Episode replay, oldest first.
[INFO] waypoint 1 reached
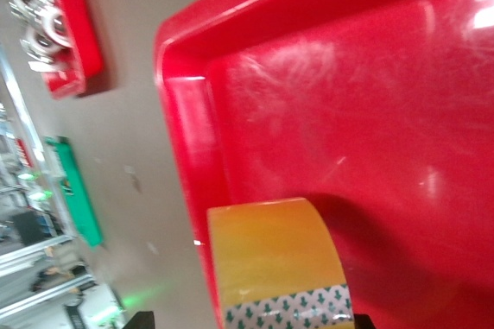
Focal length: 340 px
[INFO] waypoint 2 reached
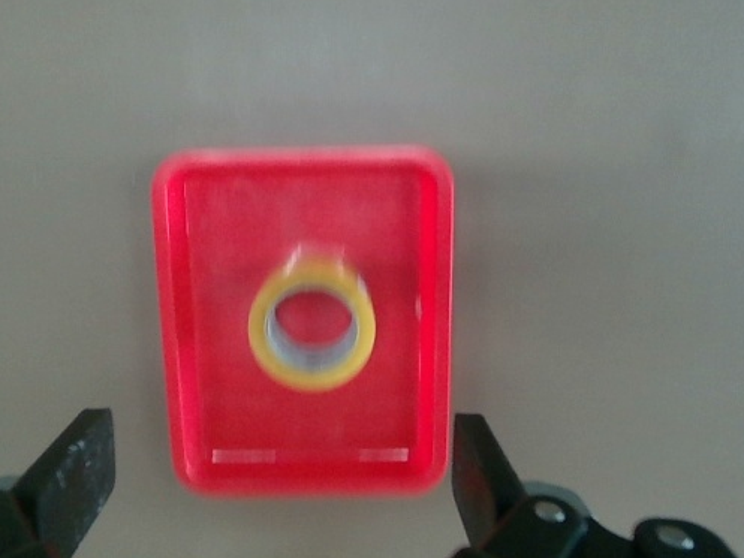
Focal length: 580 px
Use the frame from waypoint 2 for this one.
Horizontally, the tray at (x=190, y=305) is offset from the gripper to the left.
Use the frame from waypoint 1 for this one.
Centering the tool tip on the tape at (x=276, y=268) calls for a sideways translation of 0.010 metres to the right.
